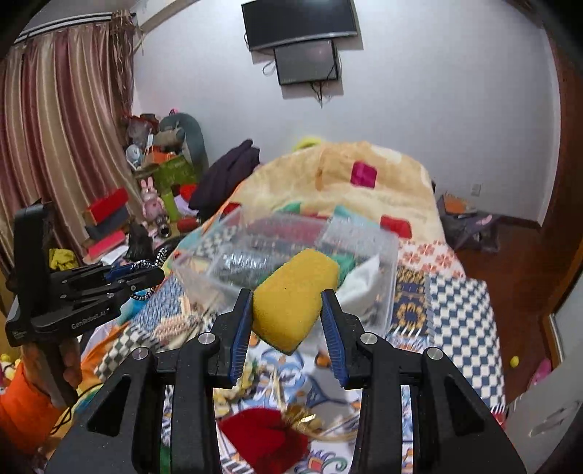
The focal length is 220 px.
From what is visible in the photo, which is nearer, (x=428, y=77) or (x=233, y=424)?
(x=233, y=424)

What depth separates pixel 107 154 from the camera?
1.31 meters

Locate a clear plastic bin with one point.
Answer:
[386, 255]

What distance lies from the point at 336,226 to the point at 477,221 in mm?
1250

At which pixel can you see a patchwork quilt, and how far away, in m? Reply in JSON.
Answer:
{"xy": [459, 302], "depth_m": 0.251}

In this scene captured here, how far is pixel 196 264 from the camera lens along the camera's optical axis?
29.8 cm

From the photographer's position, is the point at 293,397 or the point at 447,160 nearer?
the point at 293,397

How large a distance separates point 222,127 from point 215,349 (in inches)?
73.73

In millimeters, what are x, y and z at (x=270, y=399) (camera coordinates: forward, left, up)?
(189, 15, -161)

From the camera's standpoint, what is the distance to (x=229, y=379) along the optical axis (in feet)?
0.20

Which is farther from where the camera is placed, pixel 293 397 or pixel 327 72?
pixel 327 72

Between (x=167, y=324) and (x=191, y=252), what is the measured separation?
0.11 metres

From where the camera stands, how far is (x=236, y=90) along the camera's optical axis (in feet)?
4.54

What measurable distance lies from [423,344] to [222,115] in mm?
1857

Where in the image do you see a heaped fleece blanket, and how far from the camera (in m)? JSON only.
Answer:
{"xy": [364, 182], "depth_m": 0.684}

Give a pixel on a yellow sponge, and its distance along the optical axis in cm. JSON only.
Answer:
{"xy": [295, 295], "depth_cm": 11.5}

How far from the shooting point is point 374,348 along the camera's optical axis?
0.07 m

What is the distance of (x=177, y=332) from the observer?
10.37 inches

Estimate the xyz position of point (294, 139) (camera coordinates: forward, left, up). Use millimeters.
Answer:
(1513, -71, 736)

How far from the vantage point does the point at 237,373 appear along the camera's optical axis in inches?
2.76

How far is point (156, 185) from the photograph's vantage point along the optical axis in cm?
149.1
